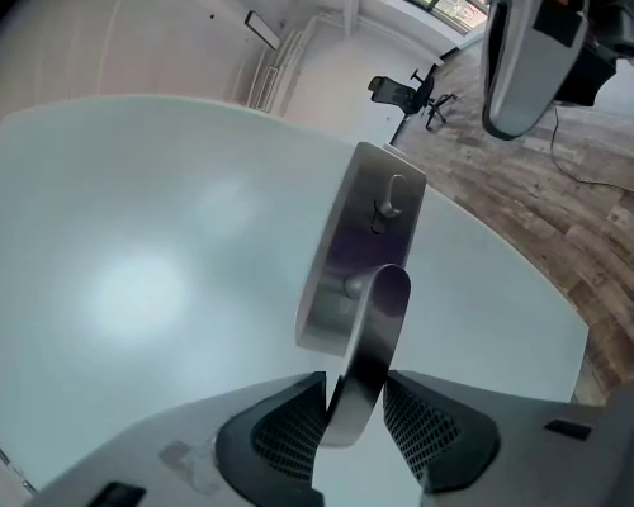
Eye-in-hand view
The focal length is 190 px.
Query: Where along the depth axis is the surface at [325, 282], counting from the camera? Give it in metres.
Result: Depth: 0.13 m.
Query: I want the one farther from the camera, the surface at [408, 412] or the surface at [356, 112].
Result: The surface at [356, 112] is the more distant one.
Query: depth of the surface at [431, 128]
Give it in metres.
Result: Estimated at 2.21 m.
